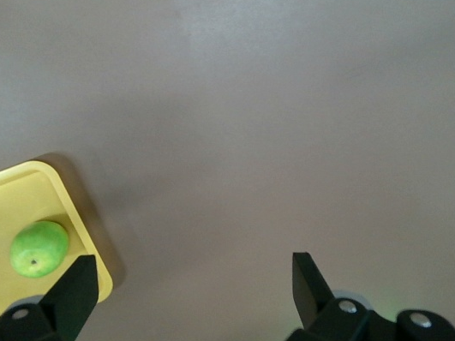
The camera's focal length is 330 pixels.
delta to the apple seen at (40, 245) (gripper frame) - left 0.243 m, then down 0.130 m, then forward 0.303 m
